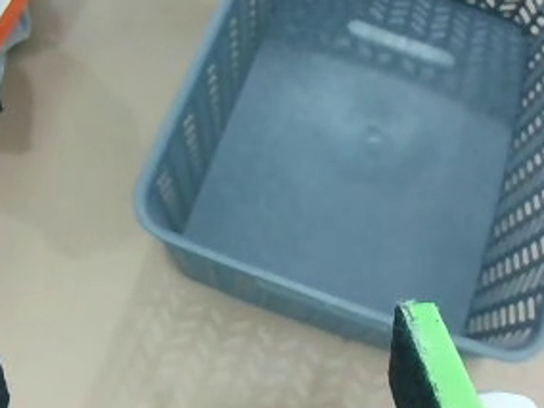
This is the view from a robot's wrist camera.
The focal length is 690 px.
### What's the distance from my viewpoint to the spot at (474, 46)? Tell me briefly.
Close to 52.4 cm.

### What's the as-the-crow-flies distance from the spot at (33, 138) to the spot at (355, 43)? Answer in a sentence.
It's about 25.0 cm.

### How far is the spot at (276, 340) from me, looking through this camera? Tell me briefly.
44.9 cm, roughly.

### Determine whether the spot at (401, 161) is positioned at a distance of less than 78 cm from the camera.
yes

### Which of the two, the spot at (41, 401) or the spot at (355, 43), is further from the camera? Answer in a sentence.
The spot at (355, 43) is the more distant one.

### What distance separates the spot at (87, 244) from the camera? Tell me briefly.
Around 46.1 cm.

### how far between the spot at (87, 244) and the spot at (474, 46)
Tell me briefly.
Around 32.7 cm, point to point.

